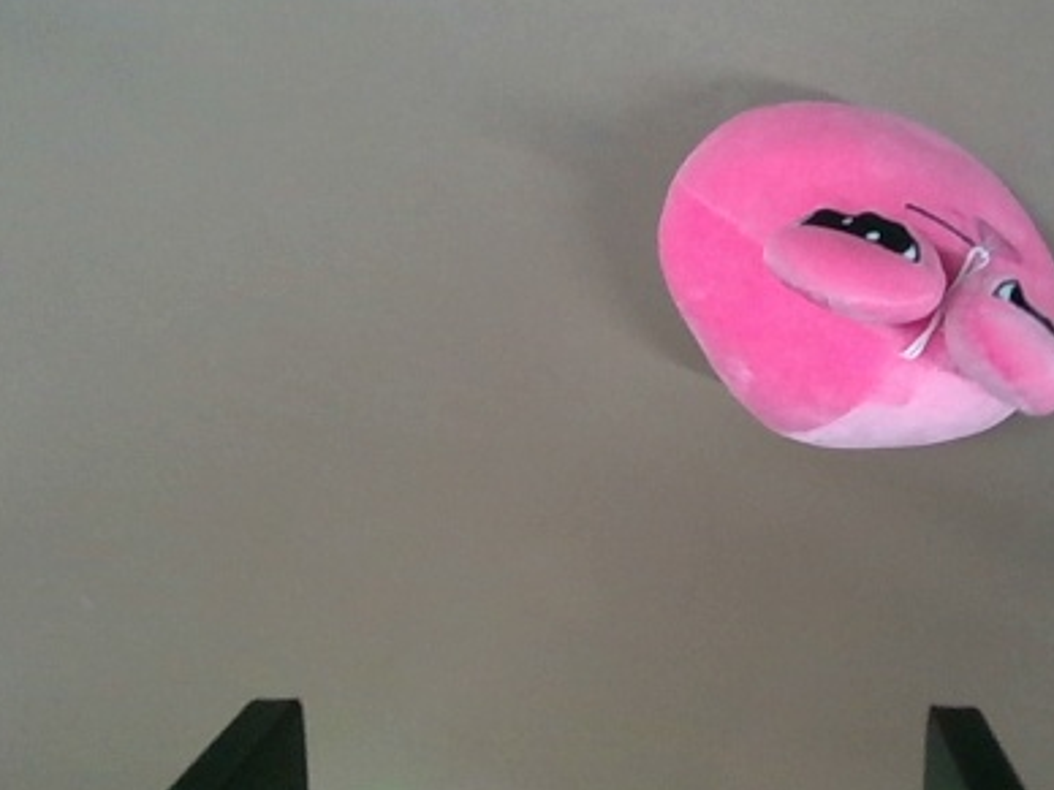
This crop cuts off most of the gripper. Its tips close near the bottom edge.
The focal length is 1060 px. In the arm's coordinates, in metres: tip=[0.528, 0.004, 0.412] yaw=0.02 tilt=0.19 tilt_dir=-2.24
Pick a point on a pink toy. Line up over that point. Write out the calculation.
Pink toy: at (873, 316)
Where the gripper would land: (741, 369)
Gap right in the picture ~ 0.049 m
Gap up in the picture ~ 0.035 m
Picture right, in the arm's axes = (cos(yaw), sin(yaw)) = (cos(0.02), sin(0.02)) = (1.000, 0.020)
Picture up, in the arm's axes = (-sin(yaw), cos(yaw)) = (-0.020, 1.000)
Move = gap right * picture right + gap up * picture up = 0.049 * (1.000, 0.020) + 0.035 * (-0.020, 1.000) = (0.048, 0.036) m
New position = tip + move = (0.528, 0.004) + (0.048, 0.036) = (0.576, 0.040) m
Length of the move = sqrt(0.048**2 + 0.036**2) = 0.060 m
Lined up before the move (within 0.02 m)? 0.060 >= 0.02, so no
